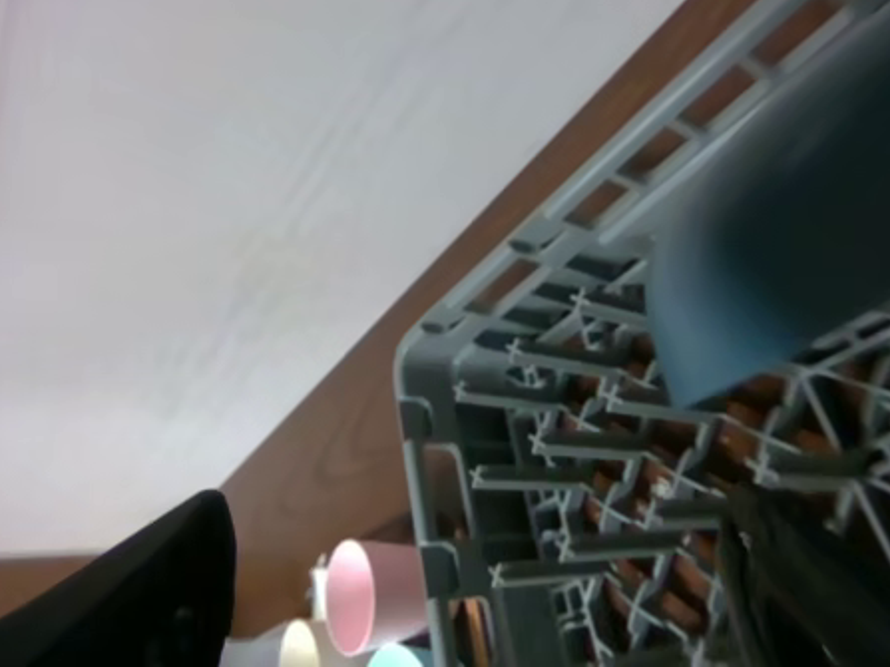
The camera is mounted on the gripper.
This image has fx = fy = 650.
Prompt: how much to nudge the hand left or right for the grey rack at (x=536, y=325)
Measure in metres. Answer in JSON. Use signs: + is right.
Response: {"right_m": 0.045}

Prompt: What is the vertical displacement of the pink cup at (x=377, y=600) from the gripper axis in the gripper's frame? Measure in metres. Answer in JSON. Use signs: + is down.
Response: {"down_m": 0.295}

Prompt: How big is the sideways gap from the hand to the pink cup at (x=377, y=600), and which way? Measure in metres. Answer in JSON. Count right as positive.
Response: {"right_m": -0.062}

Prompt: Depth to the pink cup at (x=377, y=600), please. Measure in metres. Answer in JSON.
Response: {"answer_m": 0.441}

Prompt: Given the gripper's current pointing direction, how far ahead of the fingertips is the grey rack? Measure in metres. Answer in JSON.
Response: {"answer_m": 0.320}

